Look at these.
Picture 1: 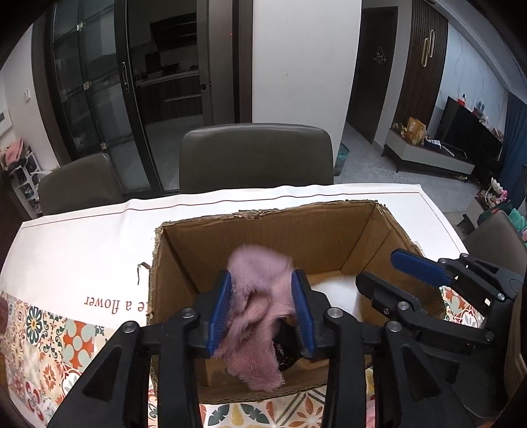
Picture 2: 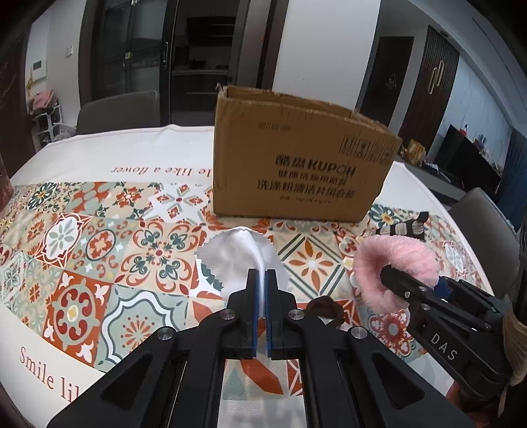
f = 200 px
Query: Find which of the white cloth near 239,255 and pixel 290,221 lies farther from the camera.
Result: pixel 290,221
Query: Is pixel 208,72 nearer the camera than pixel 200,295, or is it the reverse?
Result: pixel 200,295
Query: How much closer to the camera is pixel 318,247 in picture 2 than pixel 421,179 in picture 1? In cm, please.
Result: 162.3 cm
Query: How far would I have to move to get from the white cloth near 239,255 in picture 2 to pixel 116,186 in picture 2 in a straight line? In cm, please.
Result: 30.0 cm
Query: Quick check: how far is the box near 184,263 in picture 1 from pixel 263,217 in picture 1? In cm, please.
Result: 10.5 cm
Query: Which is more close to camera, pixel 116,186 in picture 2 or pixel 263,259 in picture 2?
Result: pixel 263,259 in picture 2
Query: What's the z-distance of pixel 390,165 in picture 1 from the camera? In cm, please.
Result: 202.2 cm
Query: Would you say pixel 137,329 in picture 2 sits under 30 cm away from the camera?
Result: yes
